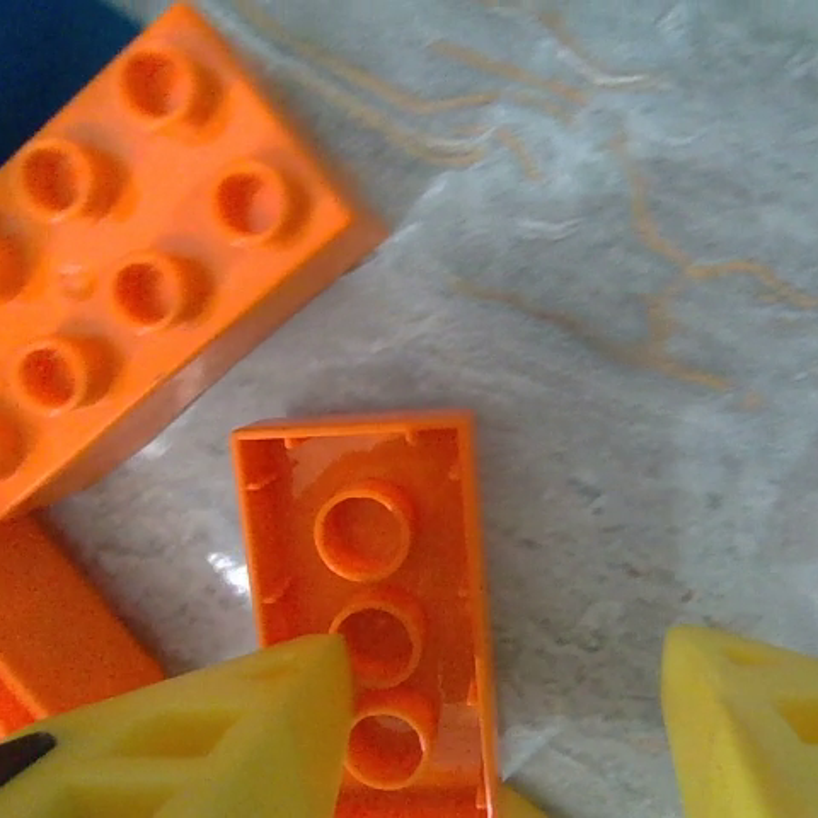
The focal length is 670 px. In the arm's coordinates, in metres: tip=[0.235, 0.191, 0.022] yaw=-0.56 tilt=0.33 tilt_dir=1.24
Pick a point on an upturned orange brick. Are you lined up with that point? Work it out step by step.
Upturned orange brick: at (370, 581)
Where the gripper would land: (512, 628)
Gap right in the image ≈ -0.020 m
Gap up in the image ≈ 0.010 m
Image right, in the arm's axes = (cos(yaw), sin(yaw)) = (cos(-0.56), sin(-0.56)) = (0.847, -0.531)
Image up, in the arm's axes = (-sin(yaw), cos(yaw)) = (0.531, 0.847)
Move = gap right * image right + gap up * image up = -0.020 * (0.847, -0.531) + 0.010 * (0.531, 0.847) = (-0.012, 0.019) m
Goal = tip + move = (0.235, 0.191) + (-0.012, 0.019) = (0.223, 0.210) m
Length of the move = sqrt((-0.012)^2 + 0.019^2) = 0.022 m
Lined up (within 0.02 m)? 0.022 >= 0.02, so no
